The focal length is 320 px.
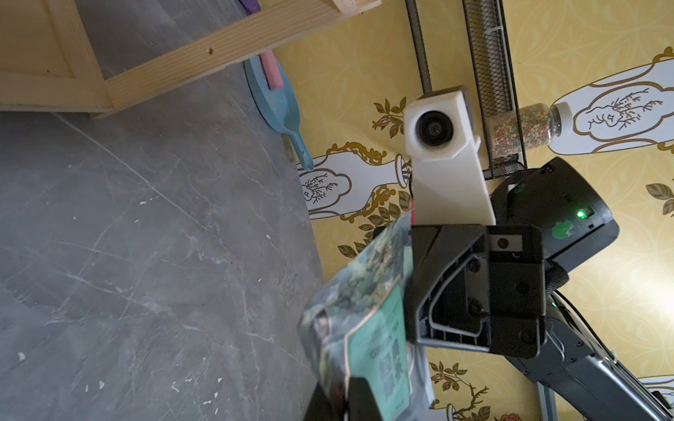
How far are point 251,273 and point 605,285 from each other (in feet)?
2.206

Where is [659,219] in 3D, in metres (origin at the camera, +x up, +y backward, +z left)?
(-0.016, -0.577, -0.589)

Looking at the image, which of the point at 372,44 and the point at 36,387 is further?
the point at 372,44

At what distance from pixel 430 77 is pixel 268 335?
52.0 centimetres

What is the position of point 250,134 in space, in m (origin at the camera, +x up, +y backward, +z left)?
(0.108, -0.486, 0.132)

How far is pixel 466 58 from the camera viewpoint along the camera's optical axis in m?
0.598

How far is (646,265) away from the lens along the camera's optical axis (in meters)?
0.596

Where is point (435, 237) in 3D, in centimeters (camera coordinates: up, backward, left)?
(-1.4, -17.2, -5.3)

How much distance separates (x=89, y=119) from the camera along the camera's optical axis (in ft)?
0.811

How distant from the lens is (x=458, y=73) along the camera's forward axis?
60.6 centimetres

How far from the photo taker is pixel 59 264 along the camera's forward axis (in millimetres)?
207

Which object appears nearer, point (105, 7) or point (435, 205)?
point (435, 205)

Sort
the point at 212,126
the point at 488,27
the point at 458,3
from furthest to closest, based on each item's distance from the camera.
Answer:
1. the point at 458,3
2. the point at 488,27
3. the point at 212,126

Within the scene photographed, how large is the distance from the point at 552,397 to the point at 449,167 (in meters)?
0.717

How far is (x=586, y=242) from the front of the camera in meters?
0.230

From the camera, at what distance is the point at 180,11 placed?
384 mm

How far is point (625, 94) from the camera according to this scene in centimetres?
55.4

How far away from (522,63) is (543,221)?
1.558ft

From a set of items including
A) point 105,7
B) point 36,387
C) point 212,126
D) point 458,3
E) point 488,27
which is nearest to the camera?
point 36,387

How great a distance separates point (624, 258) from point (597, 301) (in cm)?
9.2

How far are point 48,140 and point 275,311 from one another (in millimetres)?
313

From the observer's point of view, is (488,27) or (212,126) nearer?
(212,126)

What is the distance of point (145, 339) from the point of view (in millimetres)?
253
